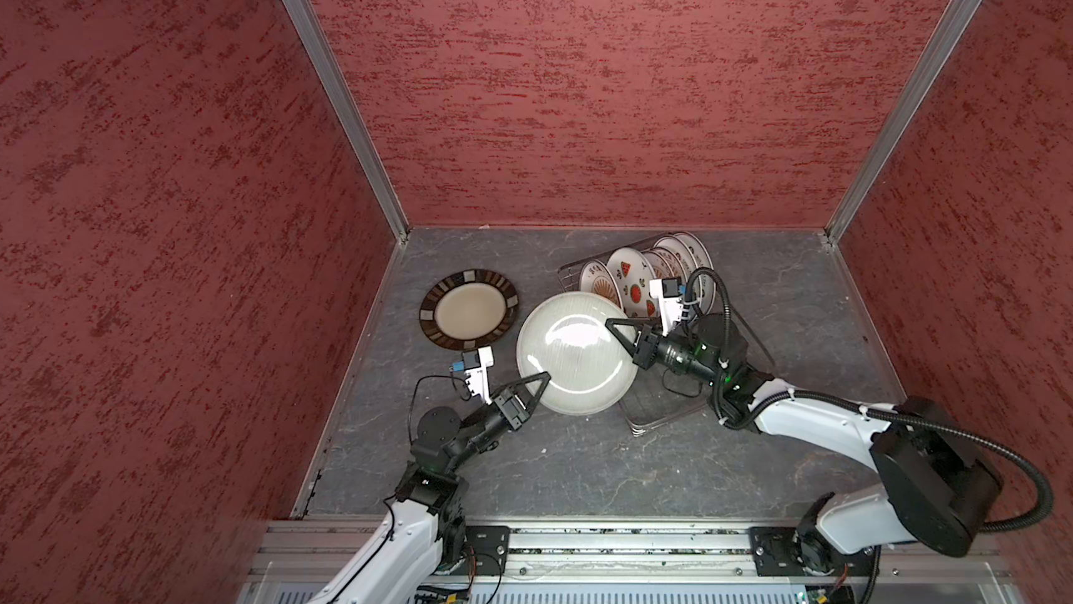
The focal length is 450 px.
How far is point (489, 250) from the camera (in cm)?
120.5
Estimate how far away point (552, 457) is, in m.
0.85
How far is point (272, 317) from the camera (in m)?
0.78
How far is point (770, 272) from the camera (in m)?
1.17
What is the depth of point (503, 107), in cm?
99.6
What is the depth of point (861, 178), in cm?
112.8
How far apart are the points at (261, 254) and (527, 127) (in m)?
0.57
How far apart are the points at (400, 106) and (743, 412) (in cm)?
93.1
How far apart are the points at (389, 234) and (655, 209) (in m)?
0.73
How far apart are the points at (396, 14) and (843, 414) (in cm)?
98.7
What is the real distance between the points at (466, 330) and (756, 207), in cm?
81.4
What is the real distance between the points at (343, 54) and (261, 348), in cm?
59.1
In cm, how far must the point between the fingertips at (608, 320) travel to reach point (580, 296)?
6.4
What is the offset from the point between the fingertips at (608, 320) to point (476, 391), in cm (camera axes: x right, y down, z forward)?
-21.1, 10.6, -5.8
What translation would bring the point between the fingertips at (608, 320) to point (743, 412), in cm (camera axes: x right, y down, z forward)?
18.6, 11.3, -14.5
